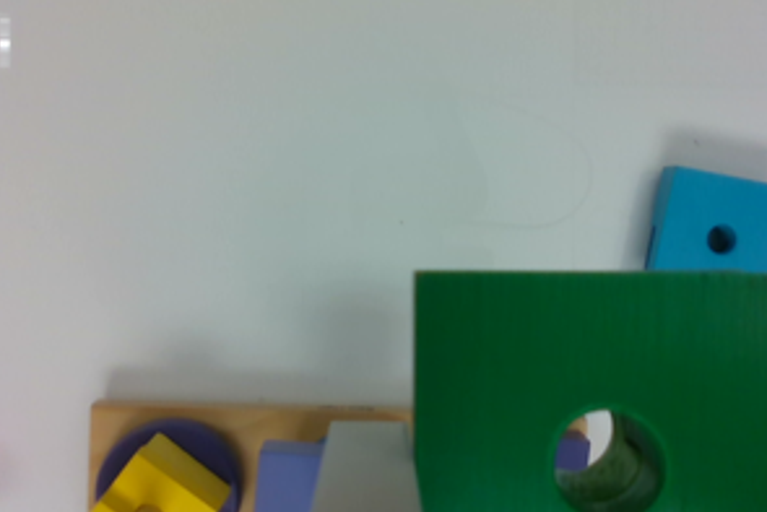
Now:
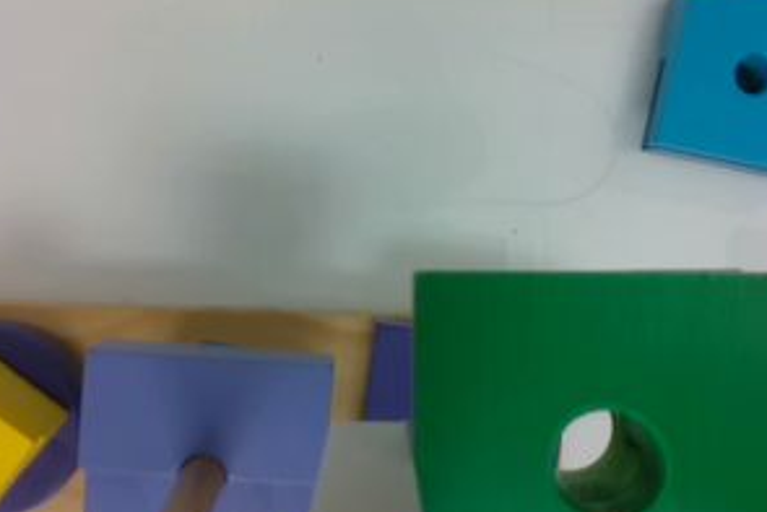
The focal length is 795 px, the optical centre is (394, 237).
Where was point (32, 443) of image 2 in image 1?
[213, 510]
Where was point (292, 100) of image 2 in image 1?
[381, 252]
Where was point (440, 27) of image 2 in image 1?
[489, 199]
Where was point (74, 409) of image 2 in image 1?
[234, 484]
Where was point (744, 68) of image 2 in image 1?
[714, 234]
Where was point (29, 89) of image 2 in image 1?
[195, 248]
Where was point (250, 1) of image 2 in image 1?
[352, 182]
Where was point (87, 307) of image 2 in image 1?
[236, 407]
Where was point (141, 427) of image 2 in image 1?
[294, 503]
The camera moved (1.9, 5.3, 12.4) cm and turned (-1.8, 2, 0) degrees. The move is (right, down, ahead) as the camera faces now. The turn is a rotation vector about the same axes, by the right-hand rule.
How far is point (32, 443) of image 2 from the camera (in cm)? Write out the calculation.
Same point in image 1: (213, 510)
Lens distortion: small
Without the rotation = (213, 510) rotated by (1.8, -2, 0) degrees = (186, 485)
Disparity in x = 186 - 32 = 154 px
Pixels from centre = 186 - 394 = -208 px
Depth = (focal length × move right - pixels from centre × move ahead) / disparity = (795 × 1.9 - (-208) × 12.4) / 154 = (1510.5 - (-2579.2)) / 154 = 4089.7 / 154 = 26.6 cm
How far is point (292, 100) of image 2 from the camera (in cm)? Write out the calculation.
Same point in image 1: (381, 252)
Lens distortion: small
Without the rotation = (381, 252) rotated by (1.8, -2, 0) degrees = (353, 227)
Disparity in y = 227 - 100 = 127 px
Pixels from centre = 227 - 237 = -10 px
Depth = (focal length × move down - pixels from centre × move ahead) / disparity = (795 × 5.3 - (-10) × 12.4) / 127 = (4213.5 - (-124)) / 127 = 4337.5 / 127 = 34.2 cm
